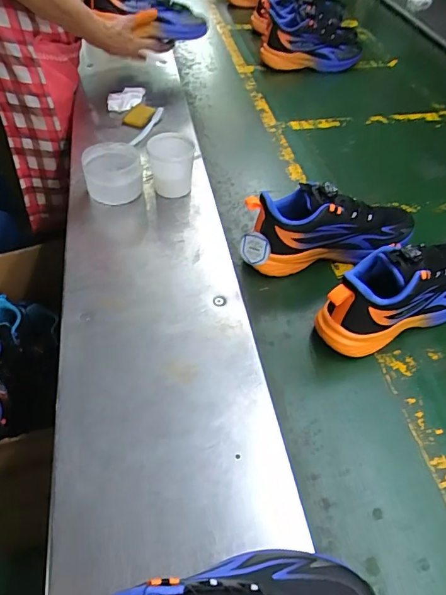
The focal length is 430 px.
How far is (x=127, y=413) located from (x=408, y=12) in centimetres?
171.0

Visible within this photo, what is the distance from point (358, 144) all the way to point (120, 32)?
1.720 ft

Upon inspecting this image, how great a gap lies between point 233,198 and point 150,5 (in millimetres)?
465

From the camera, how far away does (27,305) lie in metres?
0.87

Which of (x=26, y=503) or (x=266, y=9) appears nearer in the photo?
(x=26, y=503)

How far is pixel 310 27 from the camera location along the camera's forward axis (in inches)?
41.16

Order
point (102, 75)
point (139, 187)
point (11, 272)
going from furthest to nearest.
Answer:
point (102, 75) > point (11, 272) > point (139, 187)

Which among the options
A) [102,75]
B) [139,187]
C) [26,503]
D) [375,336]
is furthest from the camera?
[102,75]

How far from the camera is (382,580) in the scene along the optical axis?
0.40 meters

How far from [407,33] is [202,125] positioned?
2.953ft

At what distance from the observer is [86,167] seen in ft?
2.25

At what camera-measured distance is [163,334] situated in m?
0.55

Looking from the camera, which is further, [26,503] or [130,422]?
[26,503]

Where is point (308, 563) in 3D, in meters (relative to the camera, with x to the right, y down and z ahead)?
(0.070, 0.216, 0.354)

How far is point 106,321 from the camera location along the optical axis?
558mm

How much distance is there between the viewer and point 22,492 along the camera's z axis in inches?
29.90

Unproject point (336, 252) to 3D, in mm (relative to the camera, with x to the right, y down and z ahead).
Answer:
(169, -67, 646)

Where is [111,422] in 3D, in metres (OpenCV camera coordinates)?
(-0.121, 0.136, 0.471)

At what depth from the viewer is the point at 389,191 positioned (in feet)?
2.66

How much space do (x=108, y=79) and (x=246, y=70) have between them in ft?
1.16

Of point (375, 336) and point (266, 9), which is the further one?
point (266, 9)

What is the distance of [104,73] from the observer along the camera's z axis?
107.8 cm

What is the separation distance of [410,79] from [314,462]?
1032 mm
